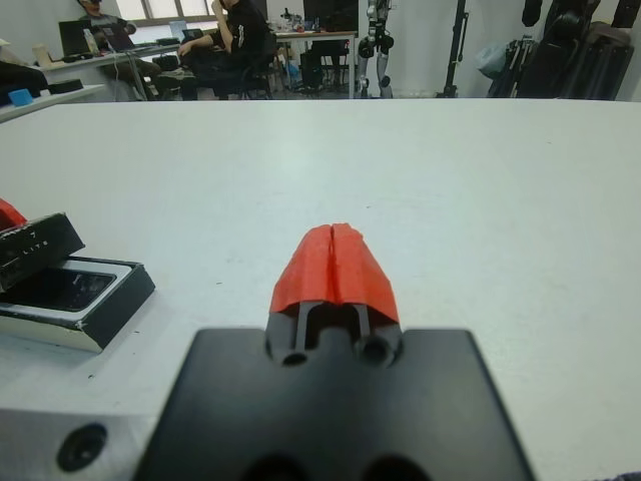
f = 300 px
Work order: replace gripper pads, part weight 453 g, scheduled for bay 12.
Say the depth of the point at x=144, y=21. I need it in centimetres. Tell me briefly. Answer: Close to 304.1 centimetres.
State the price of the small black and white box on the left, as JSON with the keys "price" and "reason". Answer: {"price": null, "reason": "The photo doesn't show what the box cost, so I can't tell."}
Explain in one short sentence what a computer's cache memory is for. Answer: Cache memory keeps frequently used data close to the processor so it can be reached faster.
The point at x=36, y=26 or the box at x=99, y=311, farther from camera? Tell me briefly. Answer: That's the point at x=36, y=26.
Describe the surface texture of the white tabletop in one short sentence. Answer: The tabletop looks smooth and mostly plain, with a few tiny dark specks.
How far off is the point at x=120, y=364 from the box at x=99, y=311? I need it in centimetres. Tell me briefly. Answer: approx 3.0 centimetres
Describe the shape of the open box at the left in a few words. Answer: Rectangular, with straight sides
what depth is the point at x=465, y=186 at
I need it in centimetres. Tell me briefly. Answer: Close to 28.8 centimetres.
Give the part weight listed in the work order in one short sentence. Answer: The listed part weight is 453 g.
